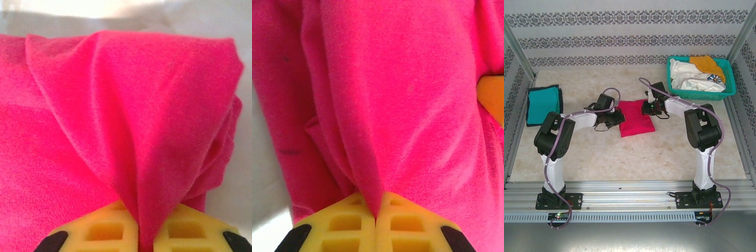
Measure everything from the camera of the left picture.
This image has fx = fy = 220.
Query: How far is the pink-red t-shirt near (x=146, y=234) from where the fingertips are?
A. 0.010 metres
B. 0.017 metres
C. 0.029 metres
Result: C. 0.029 metres
